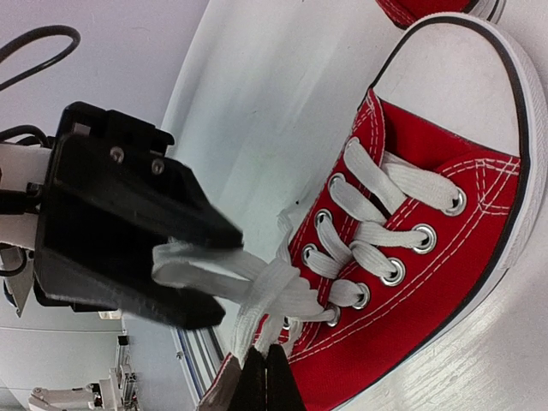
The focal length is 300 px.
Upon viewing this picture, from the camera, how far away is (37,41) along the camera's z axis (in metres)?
0.375

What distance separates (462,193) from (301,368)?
94mm

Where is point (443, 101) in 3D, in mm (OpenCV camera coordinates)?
(60, -36, 84)

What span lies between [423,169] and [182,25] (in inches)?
22.00

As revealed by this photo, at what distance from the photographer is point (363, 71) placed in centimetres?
16.8

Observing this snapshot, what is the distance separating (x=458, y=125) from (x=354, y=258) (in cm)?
6.1

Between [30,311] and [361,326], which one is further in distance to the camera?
[30,311]

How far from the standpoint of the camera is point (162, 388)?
0.424 meters

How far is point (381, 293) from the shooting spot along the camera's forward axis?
0.313ft

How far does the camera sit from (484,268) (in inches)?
3.18

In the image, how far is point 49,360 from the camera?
4.075ft

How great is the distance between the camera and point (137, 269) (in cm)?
11.6

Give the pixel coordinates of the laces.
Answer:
(256,282)

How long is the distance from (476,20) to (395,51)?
3.7 centimetres

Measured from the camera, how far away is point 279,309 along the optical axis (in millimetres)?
90

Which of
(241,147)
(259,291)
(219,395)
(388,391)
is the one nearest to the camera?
(219,395)

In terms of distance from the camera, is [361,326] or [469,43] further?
[361,326]

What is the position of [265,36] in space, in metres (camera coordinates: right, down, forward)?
(-0.003, -0.178, 0.274)
